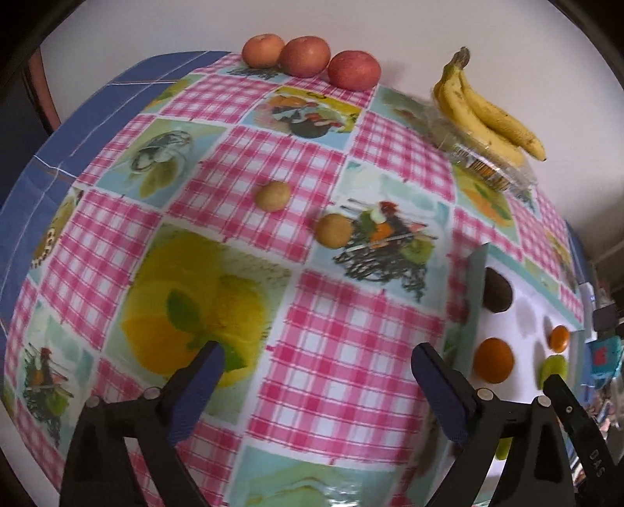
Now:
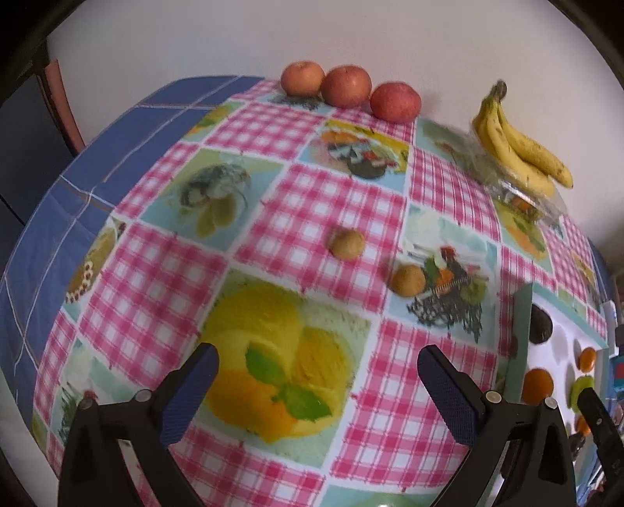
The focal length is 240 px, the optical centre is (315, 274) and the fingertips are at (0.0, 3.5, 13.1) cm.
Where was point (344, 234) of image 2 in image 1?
[269, 185]
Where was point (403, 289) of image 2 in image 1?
[327, 238]
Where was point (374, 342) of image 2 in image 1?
[294, 292]
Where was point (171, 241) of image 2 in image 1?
[117, 203]
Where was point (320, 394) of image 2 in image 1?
[234, 344]
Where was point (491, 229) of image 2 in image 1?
[444, 190]
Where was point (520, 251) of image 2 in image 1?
[478, 215]
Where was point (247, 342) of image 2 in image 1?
[169, 290]
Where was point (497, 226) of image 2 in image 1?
[451, 187]
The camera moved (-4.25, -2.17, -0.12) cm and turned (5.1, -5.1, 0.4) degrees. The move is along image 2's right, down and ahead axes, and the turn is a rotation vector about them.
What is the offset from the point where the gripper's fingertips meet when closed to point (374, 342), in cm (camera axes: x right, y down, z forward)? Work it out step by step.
In image 1: (294, 292)
Lens distortion: too large to triangulate
Depth by eye ~ 16.3 cm
Right of the camera ~ 4.2 cm
Down from the camera ~ 4.9 cm
From the fingertips = (right, down, depth) - fingertips = (4.2, 4.9, 16.3) - (0.0, 3.5, 13.1) = (4.2, 1.4, 3.2) cm
Between the fingers? no
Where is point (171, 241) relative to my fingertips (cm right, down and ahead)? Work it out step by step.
In image 1: (117, 203)
Lens distortion: too large to triangulate
Depth by eye ~ 18.1 cm
Right of the camera ~ -12.7 cm
Down from the camera ~ -2.8 cm
From the fingertips = (right, down, depth) - fingertips = (-12.7, -2.8, 18.1) - (0.0, 3.5, 13.1) = (-12.7, -6.3, 5.0) cm
Between the fingers? no
